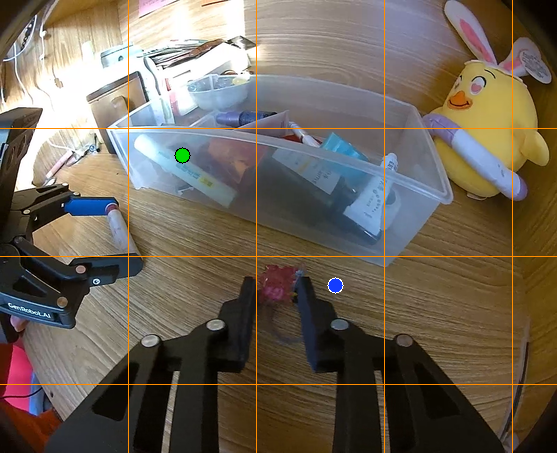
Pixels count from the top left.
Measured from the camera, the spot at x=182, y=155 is 13.2 centimetres away.
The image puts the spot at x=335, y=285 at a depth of 13.1 centimetres.
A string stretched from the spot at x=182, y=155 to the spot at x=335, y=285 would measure 13.4 centimetres.
